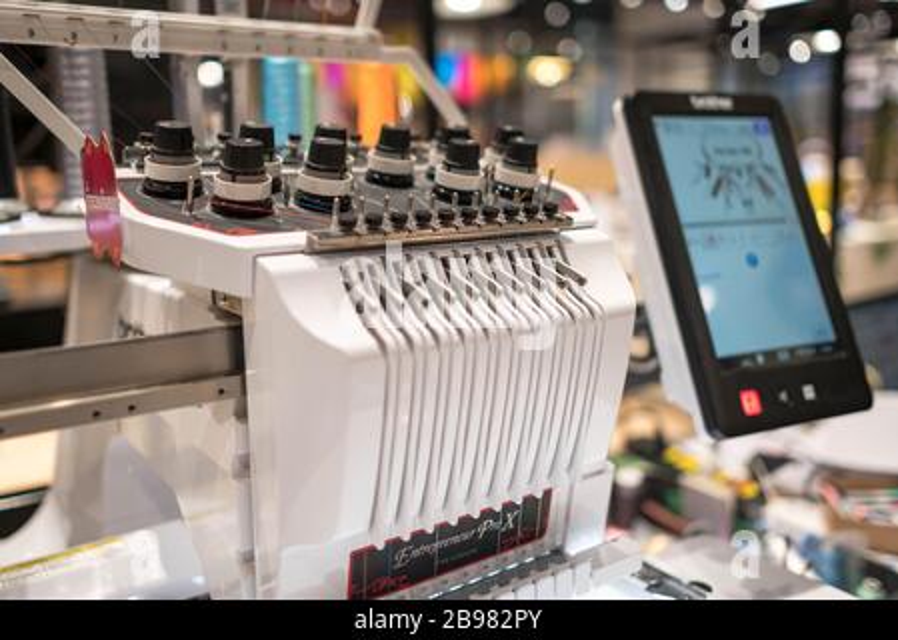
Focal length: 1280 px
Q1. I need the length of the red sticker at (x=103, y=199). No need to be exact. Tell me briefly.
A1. Roughly 79 mm at its longest.

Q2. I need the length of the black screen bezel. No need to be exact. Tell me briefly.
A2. Roughly 272 mm at its longest.

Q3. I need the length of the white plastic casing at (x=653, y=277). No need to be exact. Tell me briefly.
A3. Roughly 267 mm at its longest.

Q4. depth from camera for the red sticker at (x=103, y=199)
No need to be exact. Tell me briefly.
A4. Its depth is about 786 mm.

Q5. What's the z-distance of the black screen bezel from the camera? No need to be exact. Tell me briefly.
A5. About 997 mm from the camera.

